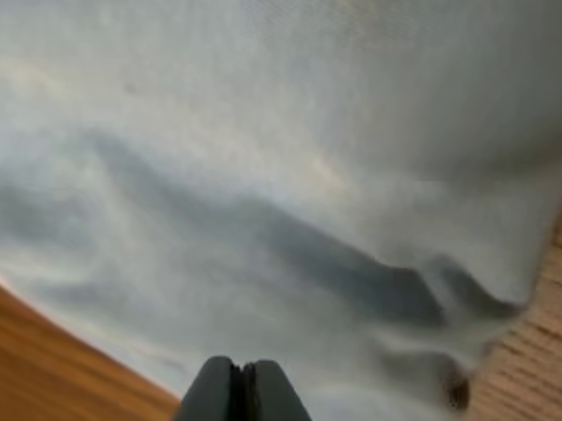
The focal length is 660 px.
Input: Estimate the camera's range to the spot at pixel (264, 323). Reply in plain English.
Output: The distance between the lens and the spot at pixel (264, 323) is 176 millimeters.
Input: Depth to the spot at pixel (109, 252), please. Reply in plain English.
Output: Measured from the camera, the spot at pixel (109, 252) is 193 millimeters away.
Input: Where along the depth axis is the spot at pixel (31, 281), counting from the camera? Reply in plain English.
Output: Relative to the camera, the spot at pixel (31, 281) sits at a depth of 211 millimeters.
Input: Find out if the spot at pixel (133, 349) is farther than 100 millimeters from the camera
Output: yes
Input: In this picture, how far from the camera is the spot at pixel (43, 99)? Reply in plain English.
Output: The depth of the spot at pixel (43, 99) is 184 millimeters.
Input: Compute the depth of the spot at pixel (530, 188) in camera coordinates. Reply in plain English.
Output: Looking through the camera, the spot at pixel (530, 188) is about 137 millimeters away.
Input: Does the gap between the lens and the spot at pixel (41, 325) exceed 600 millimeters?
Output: no
